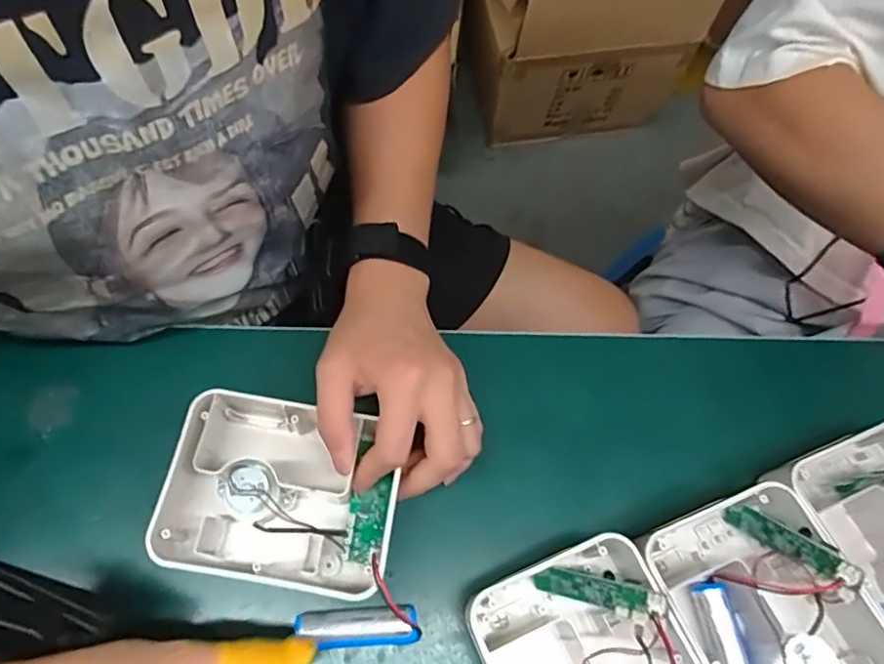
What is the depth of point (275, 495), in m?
0.308
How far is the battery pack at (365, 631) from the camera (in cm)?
31.5
